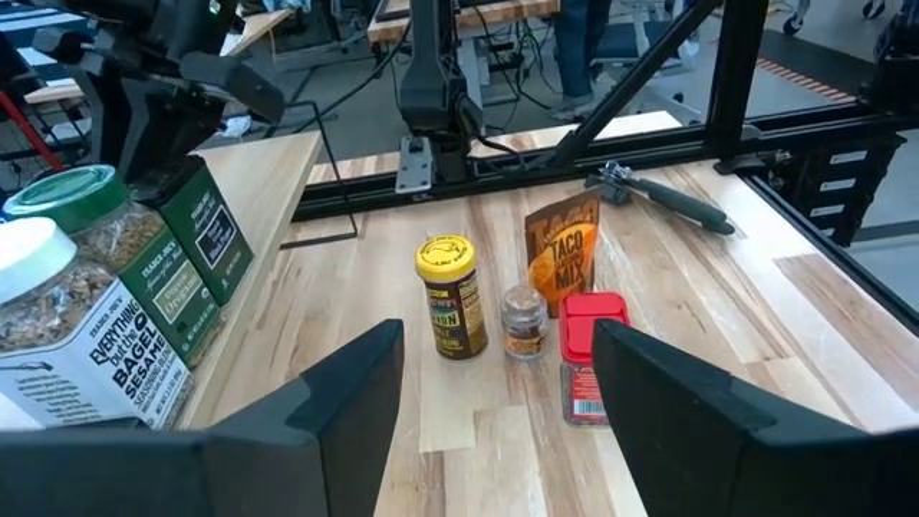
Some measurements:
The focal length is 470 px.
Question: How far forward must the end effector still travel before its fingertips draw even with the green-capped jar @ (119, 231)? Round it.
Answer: 0.11 meters

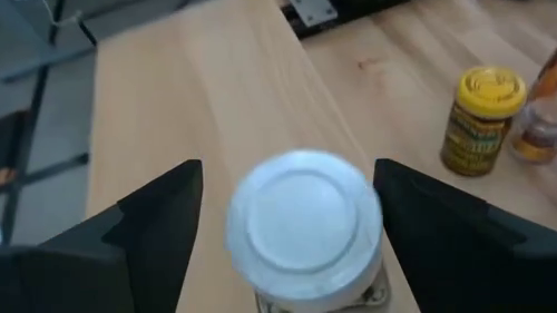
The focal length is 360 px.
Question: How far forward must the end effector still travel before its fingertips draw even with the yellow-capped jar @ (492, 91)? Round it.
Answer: 0.18 meters

